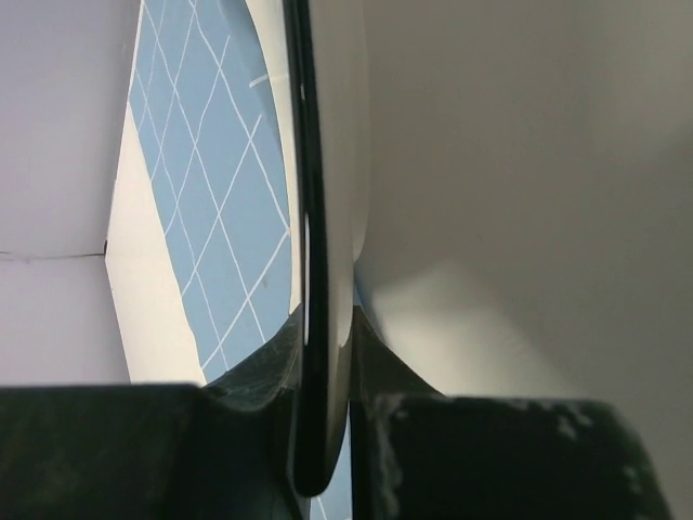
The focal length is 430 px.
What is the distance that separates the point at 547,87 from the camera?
0.13 m

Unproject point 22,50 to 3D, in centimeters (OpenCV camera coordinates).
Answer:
(-41.2, -26.8, 52.6)

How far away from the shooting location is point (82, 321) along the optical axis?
31.41 inches

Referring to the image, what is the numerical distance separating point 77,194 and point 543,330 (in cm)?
82.2

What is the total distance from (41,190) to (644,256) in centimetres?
84.3

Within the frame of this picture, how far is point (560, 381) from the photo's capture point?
13.5 cm

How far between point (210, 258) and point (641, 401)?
13.20 inches

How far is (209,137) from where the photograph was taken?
358mm

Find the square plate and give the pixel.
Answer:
(338, 163)

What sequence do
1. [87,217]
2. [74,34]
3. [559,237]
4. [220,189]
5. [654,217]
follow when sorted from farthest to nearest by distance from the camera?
[87,217]
[74,34]
[220,189]
[559,237]
[654,217]

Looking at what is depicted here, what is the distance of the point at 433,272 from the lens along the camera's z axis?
173 mm

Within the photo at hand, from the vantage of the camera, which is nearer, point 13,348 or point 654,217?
point 654,217

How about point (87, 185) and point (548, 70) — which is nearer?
point (548, 70)

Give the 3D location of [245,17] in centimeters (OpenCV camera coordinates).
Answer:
(-7.2, -16.8, 28.6)

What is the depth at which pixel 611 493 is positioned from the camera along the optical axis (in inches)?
1.18

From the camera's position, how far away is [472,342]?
0.16 meters

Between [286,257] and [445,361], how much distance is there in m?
0.13

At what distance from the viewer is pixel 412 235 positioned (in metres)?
0.18
